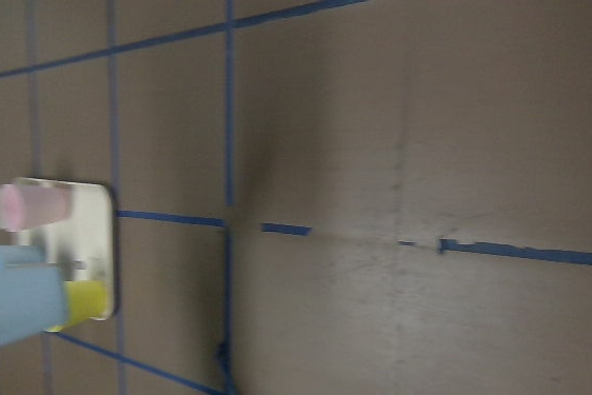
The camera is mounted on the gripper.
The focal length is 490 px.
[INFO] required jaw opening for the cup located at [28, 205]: 2.6 in
